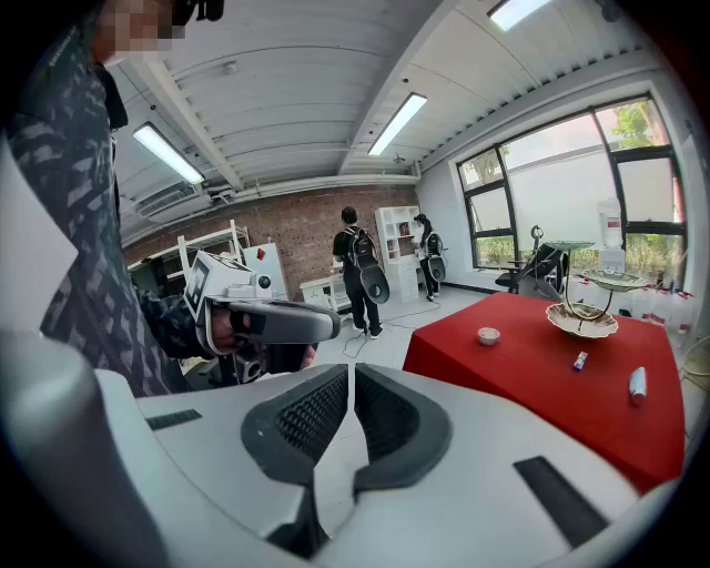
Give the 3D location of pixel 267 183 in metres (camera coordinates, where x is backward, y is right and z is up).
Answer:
(-3.027, -1.808, 2.072)

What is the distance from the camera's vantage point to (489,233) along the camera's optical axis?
2643 millimetres

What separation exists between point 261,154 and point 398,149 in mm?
2476

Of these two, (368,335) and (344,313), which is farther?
(344,313)

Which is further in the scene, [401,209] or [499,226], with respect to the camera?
[401,209]

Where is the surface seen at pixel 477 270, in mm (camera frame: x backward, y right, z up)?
(-2968, 2532, 233)

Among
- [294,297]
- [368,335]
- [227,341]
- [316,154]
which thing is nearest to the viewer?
[227,341]

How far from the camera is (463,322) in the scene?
22.47 inches

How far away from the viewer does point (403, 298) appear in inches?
130.18

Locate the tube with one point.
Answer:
[637, 382]

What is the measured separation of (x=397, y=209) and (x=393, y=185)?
2.348ft

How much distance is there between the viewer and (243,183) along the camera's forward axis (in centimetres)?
271.4

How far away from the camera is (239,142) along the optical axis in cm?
165.9

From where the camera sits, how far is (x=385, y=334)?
2.211 m

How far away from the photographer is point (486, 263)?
2.906 meters

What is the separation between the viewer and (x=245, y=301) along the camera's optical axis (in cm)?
15.6

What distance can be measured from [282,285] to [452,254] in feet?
11.409

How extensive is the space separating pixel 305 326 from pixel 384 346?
6.529 ft
